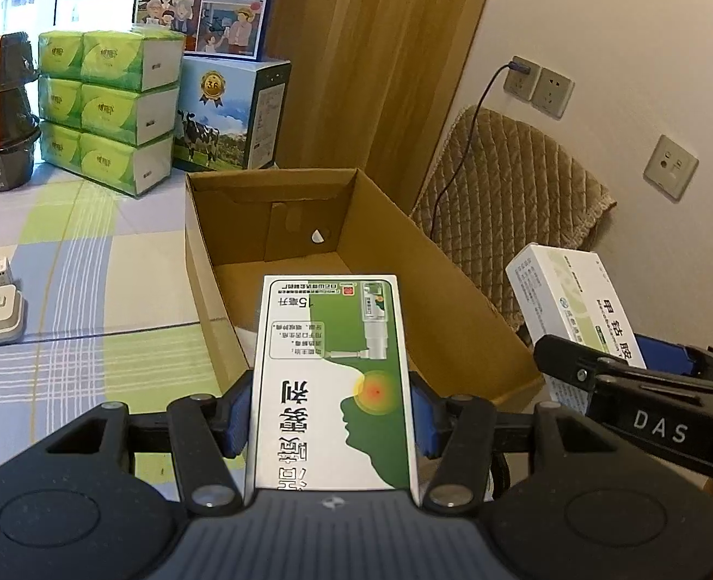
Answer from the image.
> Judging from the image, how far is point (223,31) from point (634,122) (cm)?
71.4 cm
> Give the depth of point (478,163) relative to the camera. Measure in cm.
82.6 cm
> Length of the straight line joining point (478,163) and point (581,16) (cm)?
40.7 cm
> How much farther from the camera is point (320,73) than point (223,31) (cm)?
22.0 cm
